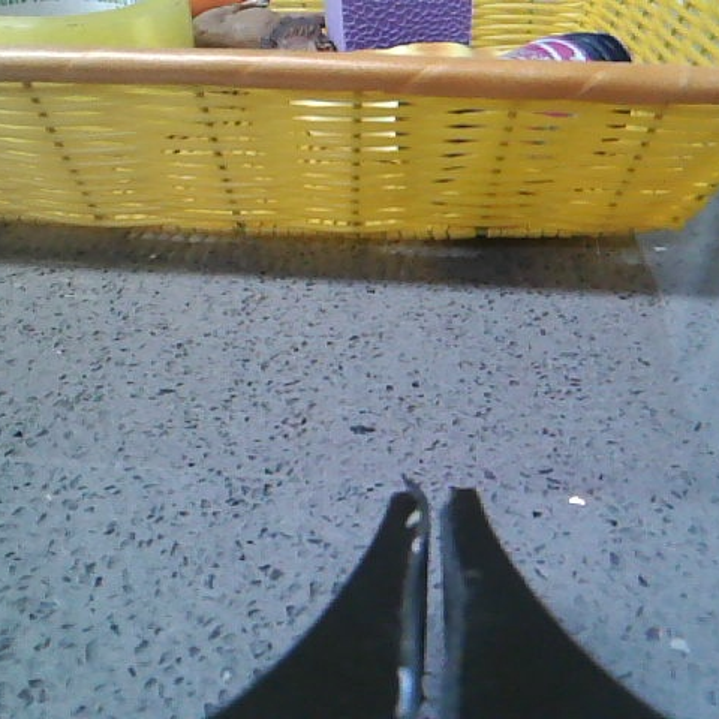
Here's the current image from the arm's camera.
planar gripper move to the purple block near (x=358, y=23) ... 2.8 cm to the left, then 8.9 cm up
